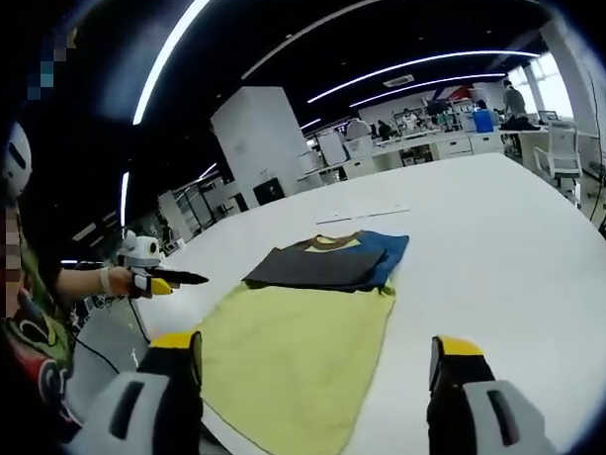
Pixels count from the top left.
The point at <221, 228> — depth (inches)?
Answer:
It's 57.7 inches away.
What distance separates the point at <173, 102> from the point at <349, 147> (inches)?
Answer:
They're about 109.6 inches apart.
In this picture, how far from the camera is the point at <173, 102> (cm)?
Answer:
Somewhere near 236.5 centimeters.
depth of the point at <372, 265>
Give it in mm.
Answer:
Depth: 306 millimeters.
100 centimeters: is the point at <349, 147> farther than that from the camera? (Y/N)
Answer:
Y
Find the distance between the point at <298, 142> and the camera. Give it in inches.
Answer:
Looks like 133.9 inches.
